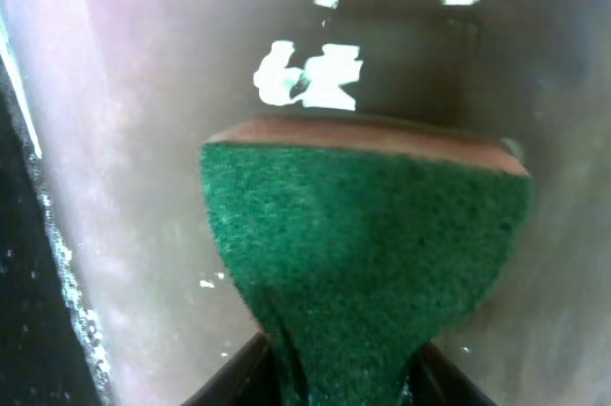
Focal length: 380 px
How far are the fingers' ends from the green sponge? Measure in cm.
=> roughly 4 cm
